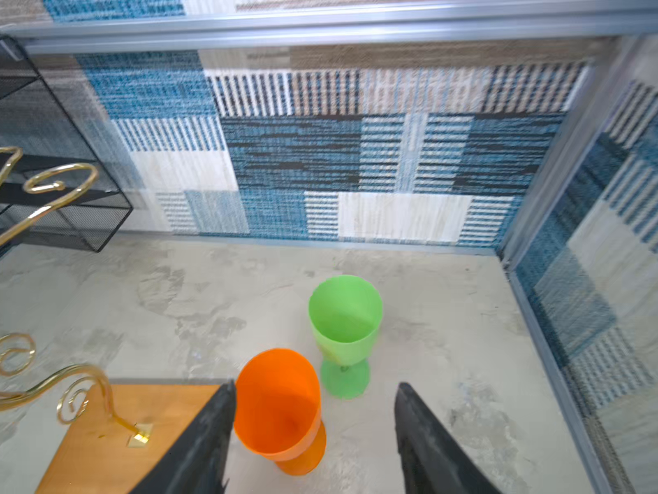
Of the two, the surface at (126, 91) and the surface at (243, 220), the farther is the surface at (243, 220).
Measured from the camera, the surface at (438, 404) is 39.9 cm away.
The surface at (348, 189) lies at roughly 55.7 cm from the camera.
